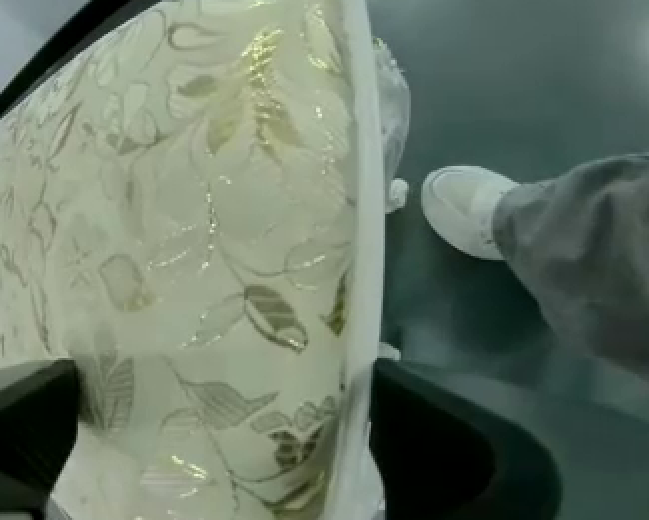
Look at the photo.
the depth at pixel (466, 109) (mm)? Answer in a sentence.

Along the camera's viewing axis, pixel (466, 109) is 440 mm out.

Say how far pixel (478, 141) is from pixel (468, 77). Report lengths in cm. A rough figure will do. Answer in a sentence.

The actual distance between pixel (478, 141) and pixel (468, 77) is close to 11 cm.

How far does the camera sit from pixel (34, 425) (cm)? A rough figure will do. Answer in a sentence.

Looking through the camera, pixel (34, 425) is about 6 cm away.

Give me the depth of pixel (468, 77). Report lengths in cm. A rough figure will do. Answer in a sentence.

Pixel (468, 77) is at a depth of 44 cm.

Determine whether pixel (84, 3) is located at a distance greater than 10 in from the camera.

Yes

